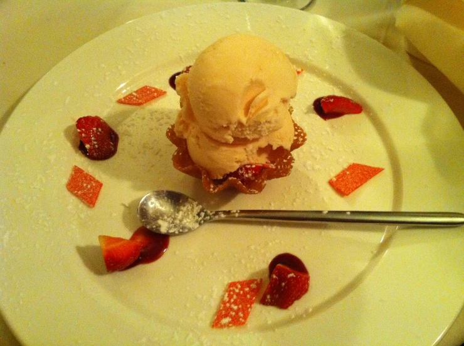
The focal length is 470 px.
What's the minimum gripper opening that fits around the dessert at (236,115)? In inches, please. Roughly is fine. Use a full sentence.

From the image, the width of the dessert at (236,115) is estimated at 3 in.

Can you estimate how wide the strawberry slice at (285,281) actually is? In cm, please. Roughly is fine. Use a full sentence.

The strawberry slice at (285,281) is approximately 2 cm in width.

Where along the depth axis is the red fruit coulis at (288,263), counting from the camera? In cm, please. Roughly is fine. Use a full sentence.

In camera coordinates, the red fruit coulis at (288,263) has a depth of 27 cm.

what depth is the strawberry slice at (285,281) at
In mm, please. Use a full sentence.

The estimated depth of the strawberry slice at (285,281) from the camera is 254 mm.

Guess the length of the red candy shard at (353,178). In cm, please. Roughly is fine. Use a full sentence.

In the real world, the longest dimension of the red candy shard at (353,178) is about 4 cm.

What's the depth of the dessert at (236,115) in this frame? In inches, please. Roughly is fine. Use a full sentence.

The distance between the lens and the dessert at (236,115) is 10 in.

